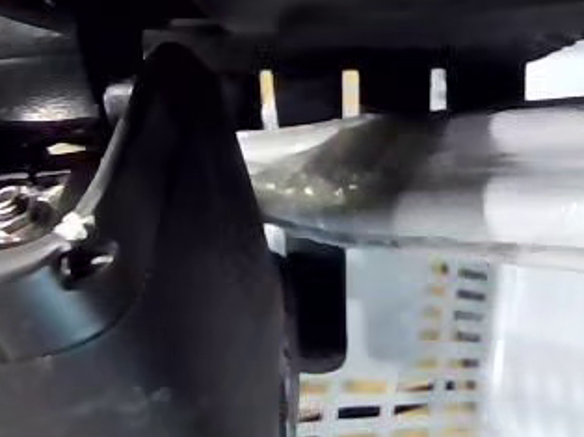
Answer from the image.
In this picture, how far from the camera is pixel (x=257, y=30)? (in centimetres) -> Approx. 6.8 centimetres
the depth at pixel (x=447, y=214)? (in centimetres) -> Approx. 8.5 centimetres
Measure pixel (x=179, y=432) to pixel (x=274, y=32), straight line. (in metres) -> Approx. 0.048 metres
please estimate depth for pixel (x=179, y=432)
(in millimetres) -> Approx. 68 millimetres
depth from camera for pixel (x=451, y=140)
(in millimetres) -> Approx. 86 millimetres
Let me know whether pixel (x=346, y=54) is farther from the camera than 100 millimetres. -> No
